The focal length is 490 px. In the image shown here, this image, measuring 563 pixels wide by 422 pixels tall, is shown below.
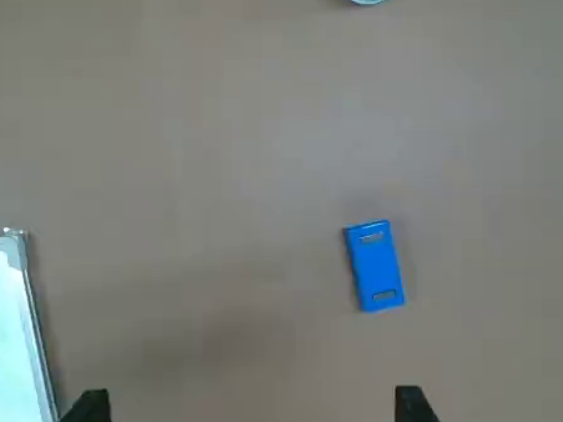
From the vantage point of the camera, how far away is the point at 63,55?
0.616 meters

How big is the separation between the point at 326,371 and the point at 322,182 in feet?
0.810

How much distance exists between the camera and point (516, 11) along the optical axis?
0.615 metres

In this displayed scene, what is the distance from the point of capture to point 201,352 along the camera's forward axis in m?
0.628

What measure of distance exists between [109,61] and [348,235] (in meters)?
0.374

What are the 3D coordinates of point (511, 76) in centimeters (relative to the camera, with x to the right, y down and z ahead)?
(29.4, -17.2, 61.8)

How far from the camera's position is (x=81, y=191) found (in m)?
0.622

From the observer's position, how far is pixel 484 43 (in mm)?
616

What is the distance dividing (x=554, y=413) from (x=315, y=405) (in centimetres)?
32.0

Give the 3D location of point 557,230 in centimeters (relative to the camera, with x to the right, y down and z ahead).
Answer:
(35.9, 2.5, 62.4)

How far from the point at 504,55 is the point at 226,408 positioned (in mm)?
583

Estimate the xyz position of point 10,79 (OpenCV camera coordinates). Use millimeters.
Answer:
(-345, -168, 617)

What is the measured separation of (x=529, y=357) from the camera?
24.77 inches

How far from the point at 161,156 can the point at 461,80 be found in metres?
0.395

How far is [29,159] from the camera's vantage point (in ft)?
2.035

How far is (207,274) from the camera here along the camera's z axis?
62.5 cm

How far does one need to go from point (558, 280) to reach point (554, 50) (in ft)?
0.974

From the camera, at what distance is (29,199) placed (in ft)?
2.040
